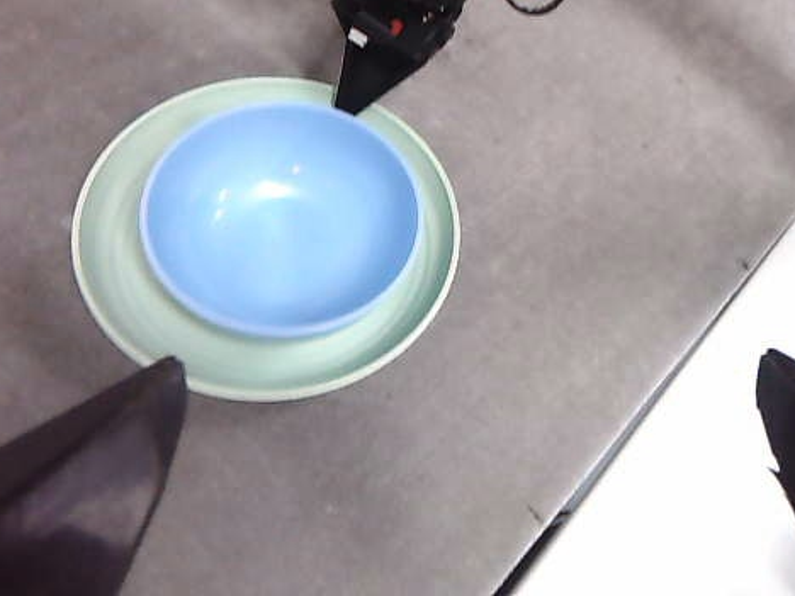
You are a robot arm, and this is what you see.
I need to move sideways to line up with the blue bowl at pixel (279,221), and the move is 11.0 centimeters to the left.
The separation between the fingertips and the green plate at pixel (236,367) measures 27.7 centimeters.
